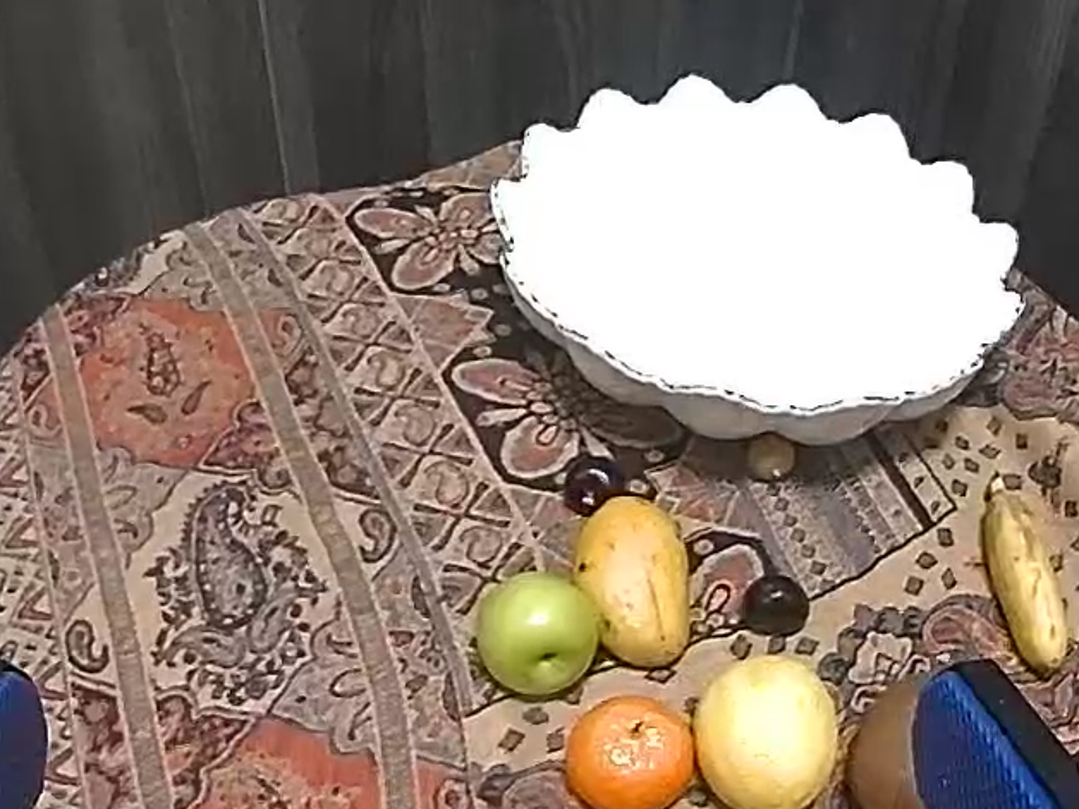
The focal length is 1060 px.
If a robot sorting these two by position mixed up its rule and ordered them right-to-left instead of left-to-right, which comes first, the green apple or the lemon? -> The lemon.
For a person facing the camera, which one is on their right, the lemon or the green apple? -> The green apple.
